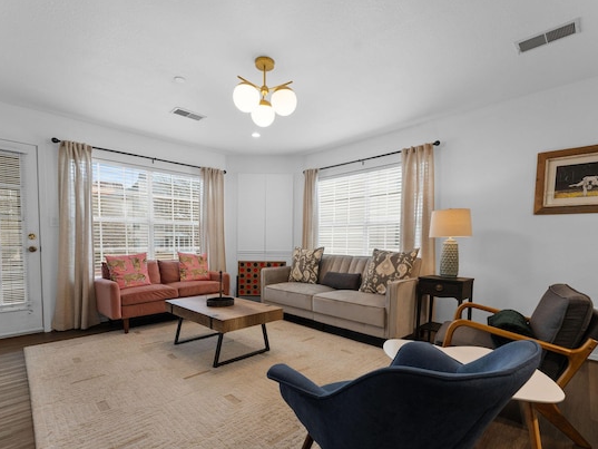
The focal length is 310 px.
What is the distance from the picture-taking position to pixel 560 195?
292 centimetres

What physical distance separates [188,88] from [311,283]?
281 centimetres

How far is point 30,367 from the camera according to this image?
262 centimetres

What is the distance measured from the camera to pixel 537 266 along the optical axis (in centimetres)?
304

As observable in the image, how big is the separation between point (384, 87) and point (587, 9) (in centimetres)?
144

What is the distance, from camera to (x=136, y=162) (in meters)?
4.45

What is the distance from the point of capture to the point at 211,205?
5.12 m

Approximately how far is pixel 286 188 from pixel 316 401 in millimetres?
4797

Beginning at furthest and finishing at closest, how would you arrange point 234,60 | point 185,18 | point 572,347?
point 234,60 > point 185,18 > point 572,347

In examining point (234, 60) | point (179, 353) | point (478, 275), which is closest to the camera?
point (234, 60)

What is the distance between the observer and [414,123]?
3.87 metres

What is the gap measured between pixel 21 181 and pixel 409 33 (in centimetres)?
425

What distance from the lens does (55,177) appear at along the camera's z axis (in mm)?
3725

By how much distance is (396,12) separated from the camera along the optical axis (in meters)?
1.94

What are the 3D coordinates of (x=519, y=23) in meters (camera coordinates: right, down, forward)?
(1.47, -1.34, 2.02)

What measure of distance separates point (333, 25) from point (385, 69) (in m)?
0.76

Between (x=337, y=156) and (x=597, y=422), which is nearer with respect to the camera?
(x=597, y=422)

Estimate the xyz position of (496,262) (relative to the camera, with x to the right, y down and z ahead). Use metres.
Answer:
(2.15, 0.41, 3.30)

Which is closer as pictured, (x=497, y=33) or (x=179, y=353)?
(x=497, y=33)

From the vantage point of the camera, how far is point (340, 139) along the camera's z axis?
4.63 m

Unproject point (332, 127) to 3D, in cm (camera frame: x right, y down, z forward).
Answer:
(45, -129, 408)

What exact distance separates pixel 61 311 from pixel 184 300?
1621 mm

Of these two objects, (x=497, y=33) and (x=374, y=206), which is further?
(x=374, y=206)
